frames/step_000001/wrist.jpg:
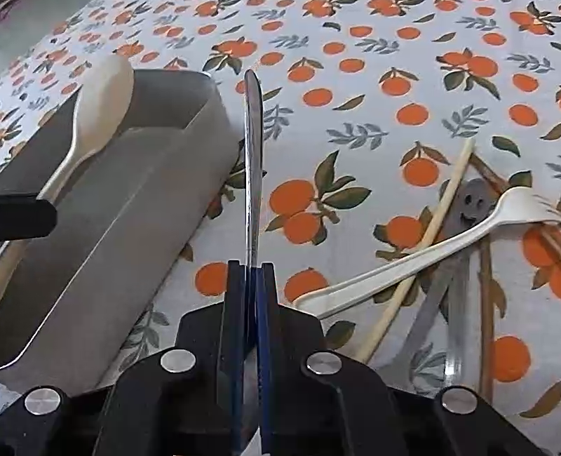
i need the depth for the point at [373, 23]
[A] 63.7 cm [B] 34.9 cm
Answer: [B]
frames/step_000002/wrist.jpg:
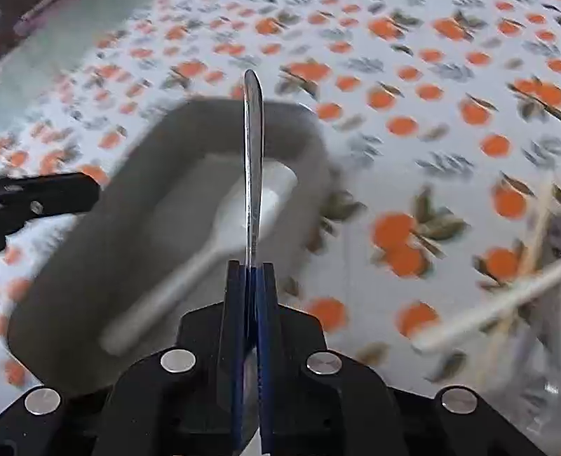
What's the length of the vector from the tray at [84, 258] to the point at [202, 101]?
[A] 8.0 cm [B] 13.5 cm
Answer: [B]
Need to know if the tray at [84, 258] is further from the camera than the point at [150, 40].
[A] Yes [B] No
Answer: [B]
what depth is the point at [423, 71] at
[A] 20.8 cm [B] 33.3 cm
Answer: [B]
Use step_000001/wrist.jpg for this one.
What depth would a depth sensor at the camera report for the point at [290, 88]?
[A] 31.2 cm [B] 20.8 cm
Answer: [A]
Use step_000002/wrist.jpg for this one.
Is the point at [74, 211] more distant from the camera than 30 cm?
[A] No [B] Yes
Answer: [A]
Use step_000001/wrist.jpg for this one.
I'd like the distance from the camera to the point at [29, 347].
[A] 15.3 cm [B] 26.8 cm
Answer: [A]
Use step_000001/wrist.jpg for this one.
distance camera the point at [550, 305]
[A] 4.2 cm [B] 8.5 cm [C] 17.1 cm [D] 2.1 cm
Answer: [C]
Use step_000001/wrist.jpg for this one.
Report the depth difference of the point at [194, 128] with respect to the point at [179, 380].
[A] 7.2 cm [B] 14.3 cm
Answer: [B]
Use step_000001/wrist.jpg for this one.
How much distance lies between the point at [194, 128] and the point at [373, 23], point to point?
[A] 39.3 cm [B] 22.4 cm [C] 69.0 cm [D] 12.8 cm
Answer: [B]
